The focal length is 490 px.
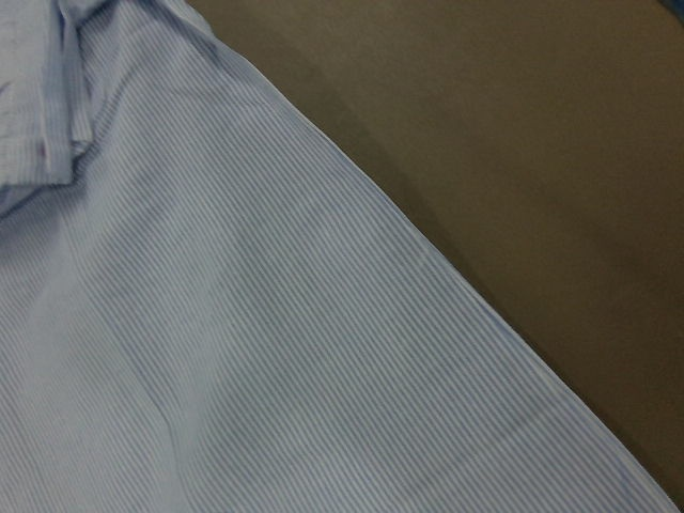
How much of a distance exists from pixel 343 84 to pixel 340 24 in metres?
0.033

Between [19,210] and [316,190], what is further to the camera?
[19,210]

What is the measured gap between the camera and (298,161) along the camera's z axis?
24.2 cm

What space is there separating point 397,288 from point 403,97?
0.297ft

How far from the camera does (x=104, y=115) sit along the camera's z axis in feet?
0.914

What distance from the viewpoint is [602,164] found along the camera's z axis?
0.677 ft

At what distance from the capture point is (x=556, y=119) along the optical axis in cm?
21.4

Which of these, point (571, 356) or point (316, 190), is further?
point (316, 190)

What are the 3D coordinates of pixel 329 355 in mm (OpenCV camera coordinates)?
(-6, 45, 223)

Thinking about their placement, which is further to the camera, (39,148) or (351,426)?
(39,148)

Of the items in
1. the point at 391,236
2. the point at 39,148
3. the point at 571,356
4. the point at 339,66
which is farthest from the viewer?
the point at 39,148

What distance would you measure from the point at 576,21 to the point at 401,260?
5.10 inches

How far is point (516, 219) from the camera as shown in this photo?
0.213m

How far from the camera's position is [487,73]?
0.224 metres

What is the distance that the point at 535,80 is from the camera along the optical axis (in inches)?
8.59

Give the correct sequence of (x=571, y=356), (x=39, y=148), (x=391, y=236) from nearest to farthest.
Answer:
(x=571, y=356) < (x=391, y=236) < (x=39, y=148)

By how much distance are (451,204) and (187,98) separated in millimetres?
152

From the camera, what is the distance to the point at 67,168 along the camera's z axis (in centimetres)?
26.9

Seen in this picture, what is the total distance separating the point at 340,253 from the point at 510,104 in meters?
0.101

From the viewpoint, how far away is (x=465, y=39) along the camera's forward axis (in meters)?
0.229

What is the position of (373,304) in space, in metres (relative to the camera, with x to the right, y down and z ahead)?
(0.013, 0.022, 0.221)

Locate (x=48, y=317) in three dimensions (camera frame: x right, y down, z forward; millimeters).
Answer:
(-162, 35, 271)

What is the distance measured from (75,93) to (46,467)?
0.679ft
